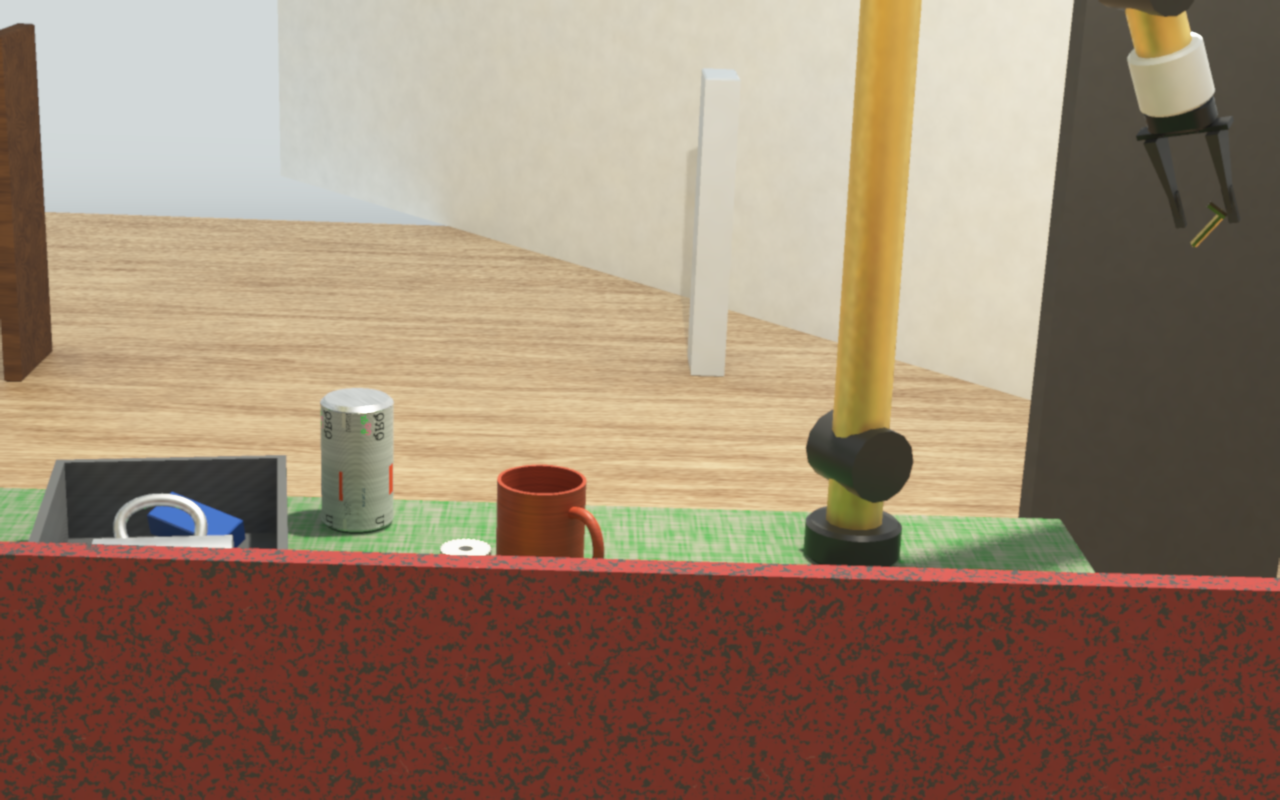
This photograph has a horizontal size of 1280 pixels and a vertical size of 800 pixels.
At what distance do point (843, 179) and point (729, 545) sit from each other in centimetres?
323.1

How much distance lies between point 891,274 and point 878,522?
0.231 metres

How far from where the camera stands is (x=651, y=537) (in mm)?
1739

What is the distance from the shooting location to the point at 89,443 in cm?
395.6

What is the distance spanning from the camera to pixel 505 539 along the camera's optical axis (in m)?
1.570

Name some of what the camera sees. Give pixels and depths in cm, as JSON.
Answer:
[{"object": "can", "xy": [356, 460], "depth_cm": 169.2}, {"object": "hex key", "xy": [1210, 225], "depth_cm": 181.4}]

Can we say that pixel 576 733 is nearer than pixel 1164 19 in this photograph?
Yes

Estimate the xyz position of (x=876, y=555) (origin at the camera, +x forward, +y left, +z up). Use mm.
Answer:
(1673, -211, -139)

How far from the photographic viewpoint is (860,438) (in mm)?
1647

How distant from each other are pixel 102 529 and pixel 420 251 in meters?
4.150

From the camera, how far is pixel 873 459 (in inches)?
64.93

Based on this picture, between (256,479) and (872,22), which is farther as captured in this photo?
(256,479)

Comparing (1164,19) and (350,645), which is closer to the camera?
(350,645)

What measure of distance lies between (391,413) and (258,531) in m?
0.161

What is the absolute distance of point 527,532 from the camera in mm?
1556

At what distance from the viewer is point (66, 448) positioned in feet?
12.860

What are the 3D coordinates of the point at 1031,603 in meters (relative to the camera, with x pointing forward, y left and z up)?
(1.113, -0.232, -0.121)

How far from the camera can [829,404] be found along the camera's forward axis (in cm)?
443.2
